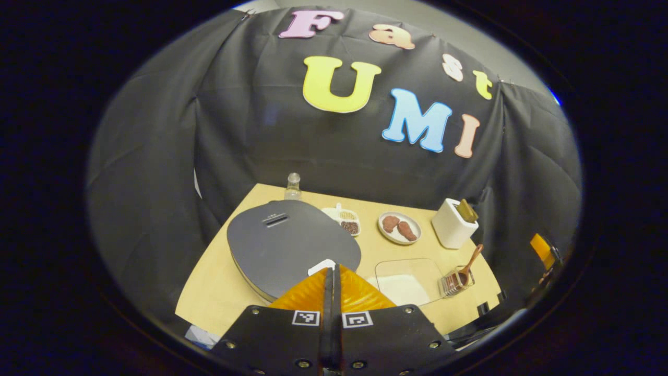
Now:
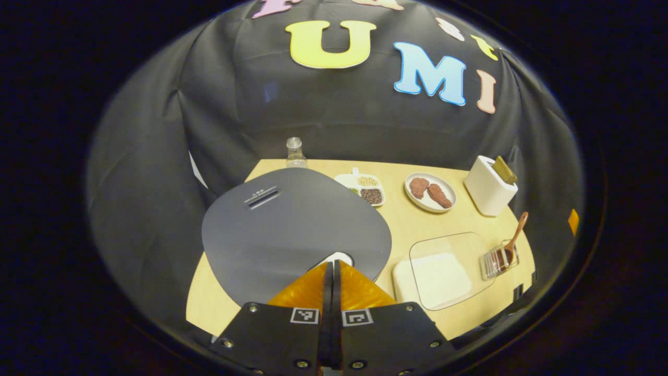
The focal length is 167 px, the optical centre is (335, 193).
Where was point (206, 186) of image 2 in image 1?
[201, 196]
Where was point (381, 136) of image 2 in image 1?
[363, 177]
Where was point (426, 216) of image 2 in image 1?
[393, 246]
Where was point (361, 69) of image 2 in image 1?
[358, 114]
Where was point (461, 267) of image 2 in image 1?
[421, 287]
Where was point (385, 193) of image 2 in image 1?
[361, 226]
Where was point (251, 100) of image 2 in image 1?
[261, 128]
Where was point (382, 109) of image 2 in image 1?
[368, 154]
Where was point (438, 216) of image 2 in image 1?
[403, 247]
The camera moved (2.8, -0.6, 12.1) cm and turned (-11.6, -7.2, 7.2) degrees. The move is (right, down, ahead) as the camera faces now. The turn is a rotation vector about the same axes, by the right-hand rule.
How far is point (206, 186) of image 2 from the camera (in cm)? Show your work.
In image 1: (201, 196)
Lens distortion: too large to triangulate
Depth by eye ≈ 79.5 cm
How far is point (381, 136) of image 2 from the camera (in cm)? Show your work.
In image 1: (363, 177)
Lens distortion: too large to triangulate
Depth by eye ≈ 68.8 cm
